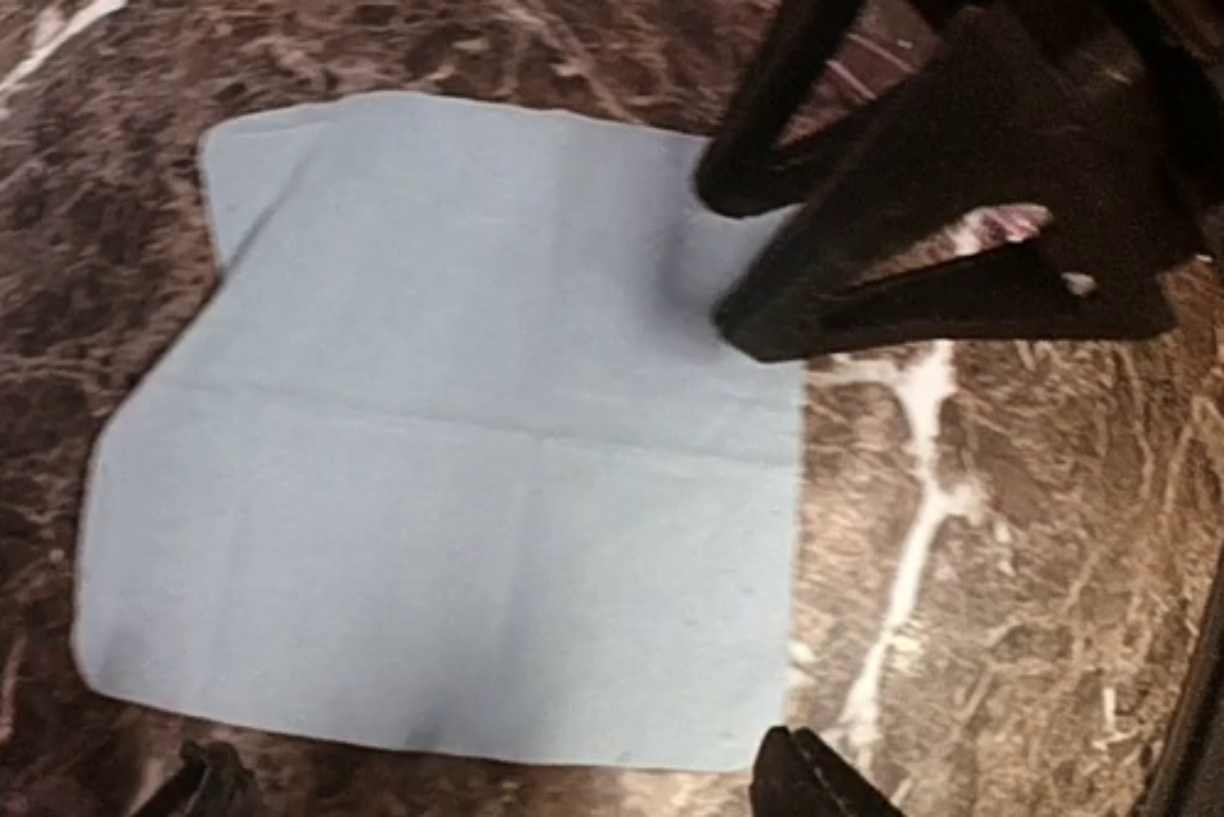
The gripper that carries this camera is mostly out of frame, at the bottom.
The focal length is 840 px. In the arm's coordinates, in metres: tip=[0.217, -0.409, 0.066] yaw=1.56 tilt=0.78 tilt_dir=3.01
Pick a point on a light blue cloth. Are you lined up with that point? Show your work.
Light blue cloth: pixel (450, 487)
Where the gripper would land if it went straight down: (477, 734)
Offset right in the picture ≈ -0.005 m
Offset up in the picture ≈ 0.047 m
Picture right, in the arm's axes = (cos(yaw), sin(yaw)) = (cos(1.56), sin(1.56)) = (0.011, 1.000)
Picture up, in the arm's axes = (-sin(yaw), cos(yaw)) = (-1.000, 0.011)
Move = offset right × picture right + offset up × picture up = -0.005 × (0.011, 1.000) + 0.047 × (-1.000, 0.011) = (-0.047, -0.004) m
New position = tip + move = (0.217, -0.409) + (-0.047, -0.004) = (0.170, -0.413) m
Length of the move = √((-0.047)² + (-0.004)²) = 0.047 m
Lined up (within 0.02 m)? 0.047 ≥ 0.02, so no
